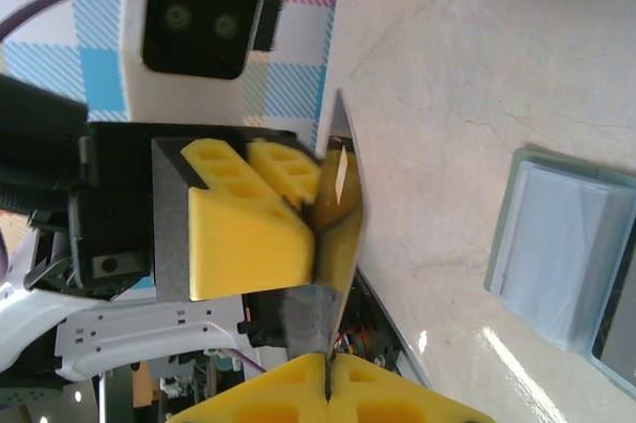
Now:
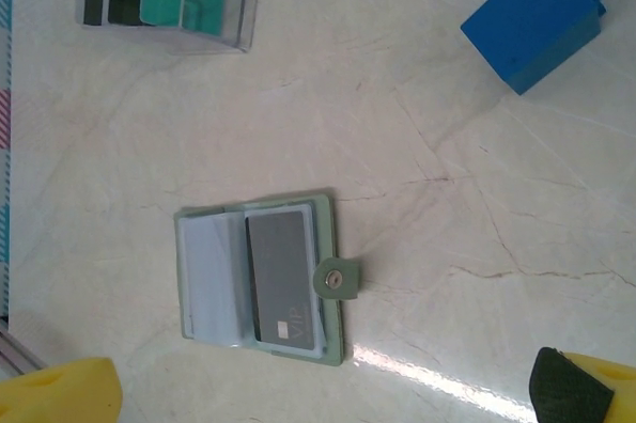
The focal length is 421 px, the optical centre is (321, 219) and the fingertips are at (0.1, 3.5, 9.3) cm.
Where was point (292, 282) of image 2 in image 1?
out of view
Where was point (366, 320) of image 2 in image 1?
out of view
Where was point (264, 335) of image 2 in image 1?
[608, 358]
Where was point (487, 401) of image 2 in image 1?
out of view
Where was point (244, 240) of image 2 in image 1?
[625, 231]
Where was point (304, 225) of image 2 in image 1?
out of view
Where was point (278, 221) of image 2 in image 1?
out of view
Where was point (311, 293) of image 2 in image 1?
out of view
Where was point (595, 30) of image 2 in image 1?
out of view
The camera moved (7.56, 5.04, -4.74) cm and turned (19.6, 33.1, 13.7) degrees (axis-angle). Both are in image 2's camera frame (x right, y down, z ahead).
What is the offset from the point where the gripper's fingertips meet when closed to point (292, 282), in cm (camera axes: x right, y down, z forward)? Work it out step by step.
Same point in image 1: out of view, so can't triangulate
Depth by eye ≈ 26.3 cm
Right of the camera = (x − centre x) × depth ÷ focal length = (292 − 321) × 26.3 ÷ 421 = -1.8 cm
Down from the camera = (y − centre y) × depth ÷ focal length = (282 − 219) × 26.3 ÷ 421 = 3.9 cm
Offset = (right, down, depth) − fingertips = (-1.8, 3.9, 26.3) − (0.1, 3.5, 9.3) = (-1.9, 0.4, 17.0) cm
Would closing now pinch that exact spot? no
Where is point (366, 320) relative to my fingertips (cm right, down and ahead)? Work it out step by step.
Same point in image 1: out of view, so can't triangulate
Depth by eye ≈ 24.6 cm
Right of the camera = (x − centre x) × depth ÷ focal length = (366 − 321) × 24.6 ÷ 421 = 2.6 cm
Down from the camera = (y − centre y) × depth ÷ focal length = (320 − 219) × 24.6 ÷ 421 = 5.9 cm
Offset = (right, down, depth) − fingertips = (2.6, 5.9, 24.6) − (0.1, 3.5, 9.3) = (2.5, 2.4, 15.3) cm
Would closing now pinch that exact spot? no
